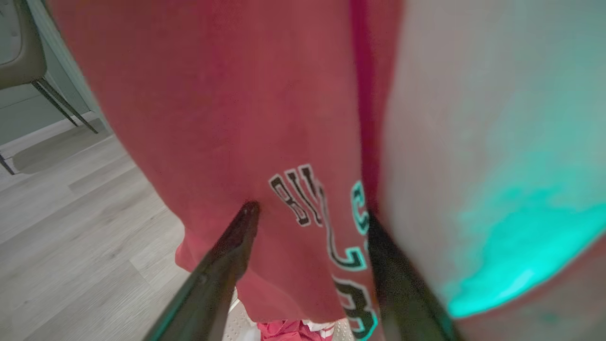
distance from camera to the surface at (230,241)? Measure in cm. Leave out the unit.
8.8

